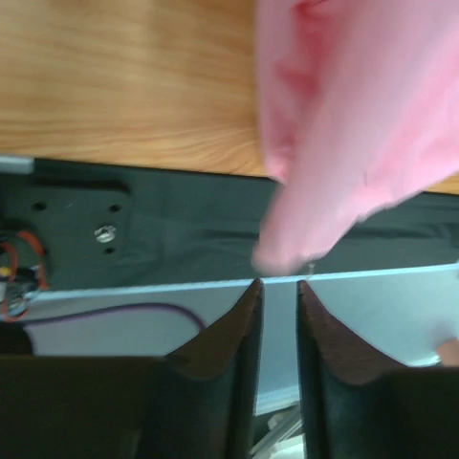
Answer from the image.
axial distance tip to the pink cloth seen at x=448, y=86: 16.6 cm
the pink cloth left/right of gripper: right
